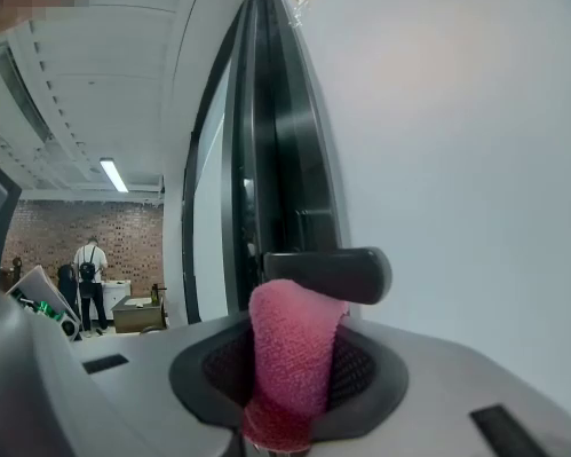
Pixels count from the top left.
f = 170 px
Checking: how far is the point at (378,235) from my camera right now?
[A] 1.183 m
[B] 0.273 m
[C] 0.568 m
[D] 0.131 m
[D]

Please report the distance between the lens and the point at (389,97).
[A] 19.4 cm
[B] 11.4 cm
[B]

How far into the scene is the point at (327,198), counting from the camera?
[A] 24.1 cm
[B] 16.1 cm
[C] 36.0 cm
[B]

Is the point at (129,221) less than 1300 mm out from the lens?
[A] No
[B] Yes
[A]

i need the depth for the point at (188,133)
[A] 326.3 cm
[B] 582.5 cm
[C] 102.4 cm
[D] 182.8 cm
[D]

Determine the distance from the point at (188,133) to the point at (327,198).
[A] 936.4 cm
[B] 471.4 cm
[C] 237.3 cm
[C]

